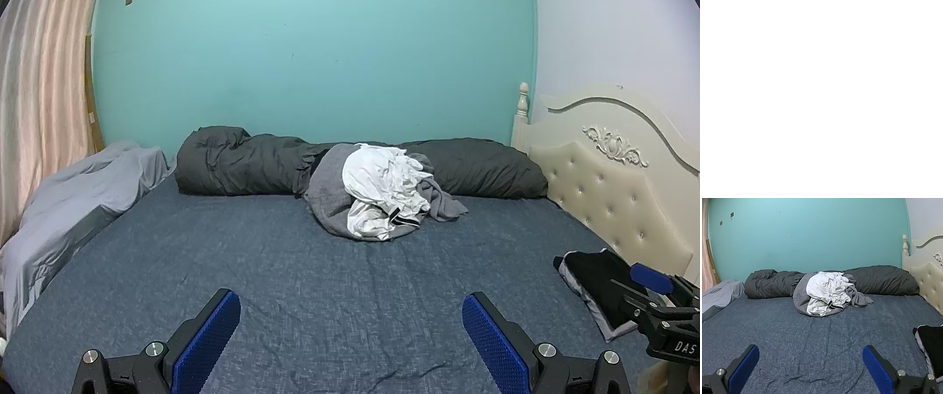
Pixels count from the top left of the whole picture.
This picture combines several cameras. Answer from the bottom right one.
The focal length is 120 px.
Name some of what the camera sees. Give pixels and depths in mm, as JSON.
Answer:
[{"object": "blue sheet", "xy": [801, 333], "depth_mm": 654}, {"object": "dark grey duvet roll", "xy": [881, 281], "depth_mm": 970}]

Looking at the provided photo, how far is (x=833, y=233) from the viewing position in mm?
1207

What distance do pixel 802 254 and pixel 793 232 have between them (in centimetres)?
27.8

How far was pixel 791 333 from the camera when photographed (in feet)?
2.156

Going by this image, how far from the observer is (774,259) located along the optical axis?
1.384m

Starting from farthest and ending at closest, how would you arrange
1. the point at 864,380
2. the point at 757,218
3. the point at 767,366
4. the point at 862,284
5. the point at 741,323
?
the point at 757,218, the point at 862,284, the point at 741,323, the point at 767,366, the point at 864,380

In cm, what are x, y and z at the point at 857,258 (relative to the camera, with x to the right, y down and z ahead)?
(38.3, -41.7, 128.4)

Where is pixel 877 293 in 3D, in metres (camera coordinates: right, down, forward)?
(0.479, -0.032, 1.008)

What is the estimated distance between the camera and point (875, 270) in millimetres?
1103

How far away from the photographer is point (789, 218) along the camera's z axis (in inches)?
46.27

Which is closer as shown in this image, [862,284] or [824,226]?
[862,284]

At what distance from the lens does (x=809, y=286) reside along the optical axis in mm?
906

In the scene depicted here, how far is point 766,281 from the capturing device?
1144 mm

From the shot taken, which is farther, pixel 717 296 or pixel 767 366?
pixel 717 296

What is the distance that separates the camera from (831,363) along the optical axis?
1.529 feet

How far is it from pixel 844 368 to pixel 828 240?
120.3 cm

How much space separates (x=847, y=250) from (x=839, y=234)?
19.0cm

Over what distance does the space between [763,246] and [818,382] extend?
152.2 cm
